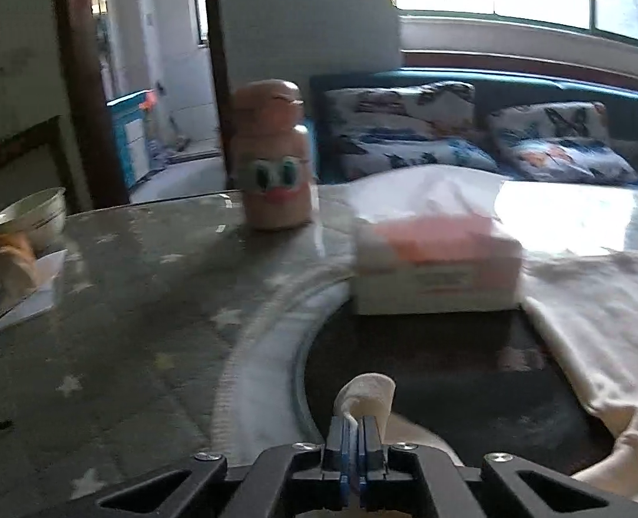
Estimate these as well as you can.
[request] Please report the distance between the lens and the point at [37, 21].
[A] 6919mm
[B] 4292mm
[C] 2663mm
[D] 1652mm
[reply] D
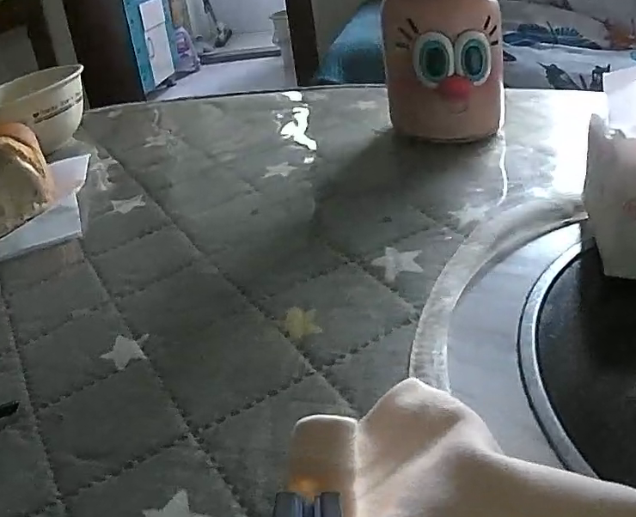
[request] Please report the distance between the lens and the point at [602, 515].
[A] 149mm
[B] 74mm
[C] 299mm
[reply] A
